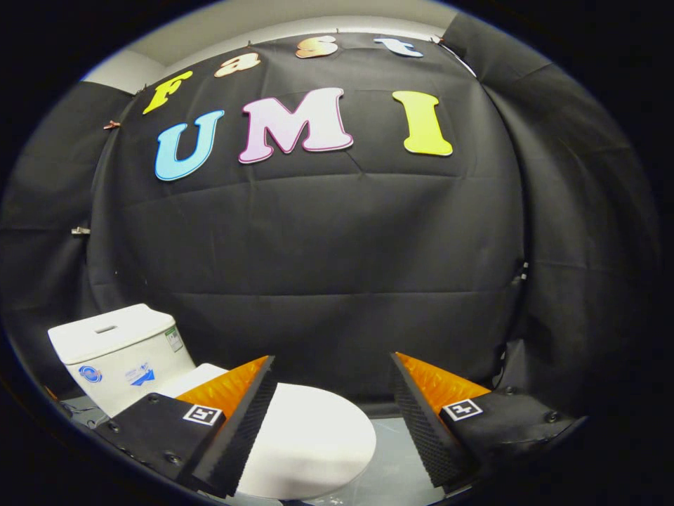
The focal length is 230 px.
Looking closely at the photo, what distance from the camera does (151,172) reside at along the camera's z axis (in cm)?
65.2

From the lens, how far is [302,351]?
0.677 metres

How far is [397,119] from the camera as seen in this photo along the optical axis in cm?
58.7

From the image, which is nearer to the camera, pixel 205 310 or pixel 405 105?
pixel 405 105

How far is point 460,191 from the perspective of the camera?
598mm

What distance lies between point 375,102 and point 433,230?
0.502 meters

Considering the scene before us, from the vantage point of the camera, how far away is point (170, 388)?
13.14 inches

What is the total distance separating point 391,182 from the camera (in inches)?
24.03

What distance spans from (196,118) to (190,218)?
1.536 ft

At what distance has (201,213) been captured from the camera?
662 mm

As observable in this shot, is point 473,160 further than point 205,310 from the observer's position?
No

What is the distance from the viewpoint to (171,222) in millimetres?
672

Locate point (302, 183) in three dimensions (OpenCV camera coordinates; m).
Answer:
(-0.098, -0.231, 0.629)

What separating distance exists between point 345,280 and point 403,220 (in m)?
0.254

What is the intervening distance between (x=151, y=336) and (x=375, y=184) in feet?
2.393

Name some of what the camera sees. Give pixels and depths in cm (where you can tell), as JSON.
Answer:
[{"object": "toilet lid", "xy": [305, 439]}, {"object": "booth wall", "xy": [312, 239], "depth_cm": 64.5}, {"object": "tank", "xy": [119, 351]}]

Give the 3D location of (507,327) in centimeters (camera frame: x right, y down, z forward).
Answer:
(61.9, 29.6, 62.1)
